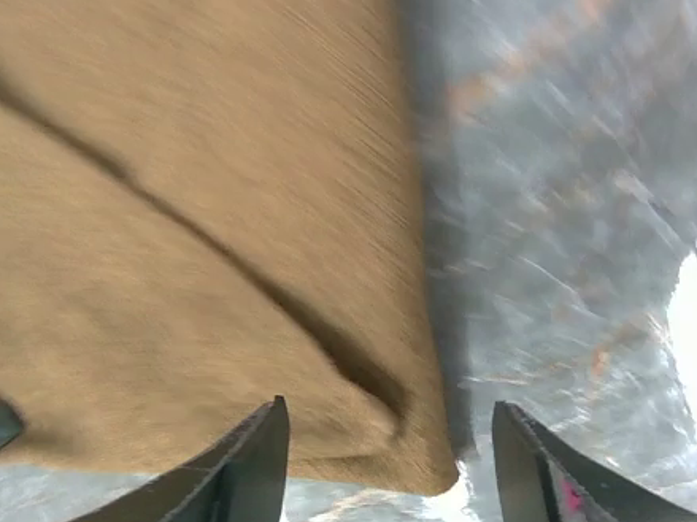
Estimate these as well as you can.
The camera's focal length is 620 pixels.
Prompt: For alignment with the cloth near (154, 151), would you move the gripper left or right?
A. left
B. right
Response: A

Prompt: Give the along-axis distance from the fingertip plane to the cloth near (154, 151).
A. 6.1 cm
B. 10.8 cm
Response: B

